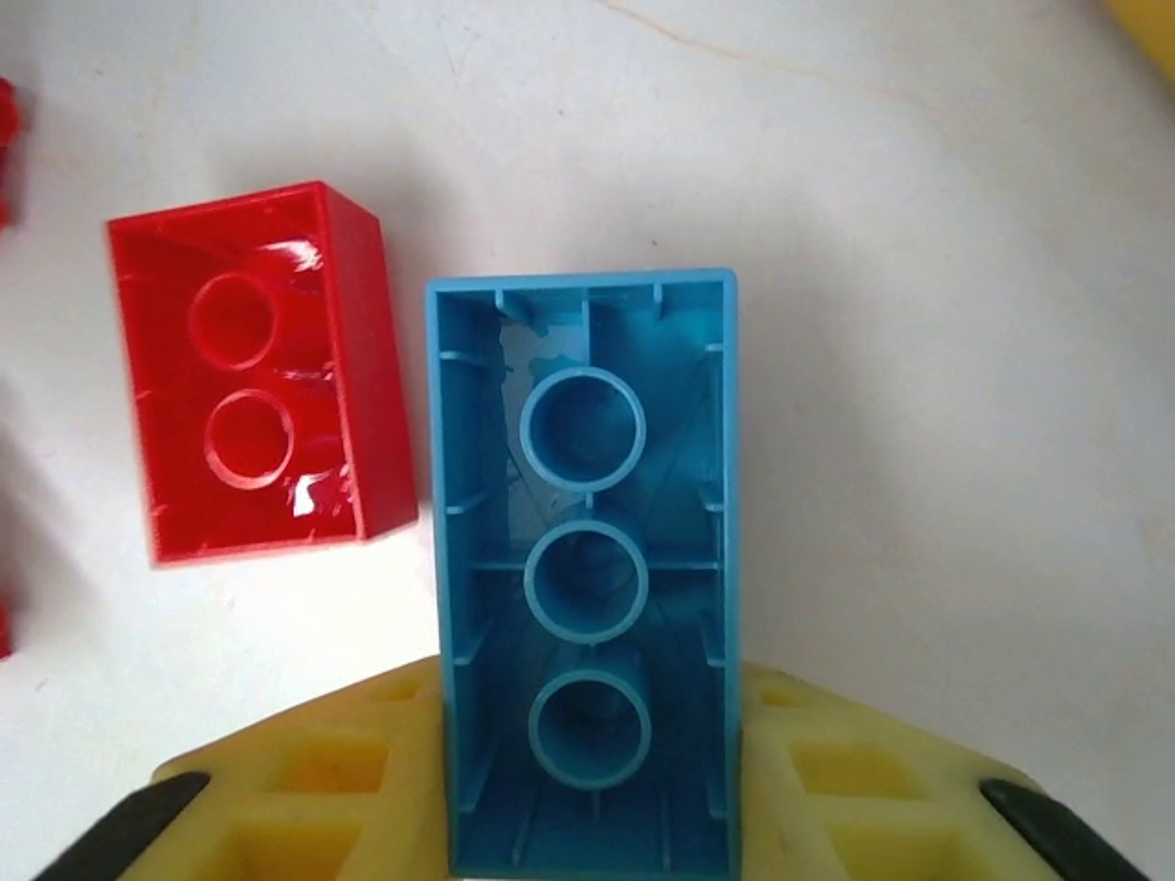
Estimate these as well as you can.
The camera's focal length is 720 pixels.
(1) Would the left-right distance between the red lego at x=254, y=301 and the blue lego at x=584, y=390 start shrinking if the red lego at x=254, y=301 rolled toward the left of the picture?
A: yes B: no
Solution: B
(2) Suppose a light puff of air blows the red lego at x=254, y=301 slightly toward the camera's left. Do the red lego at x=254, y=301 and the blue lego at x=584, y=390 end up further apart or closer together?
A: further apart B: closer together
Solution: A
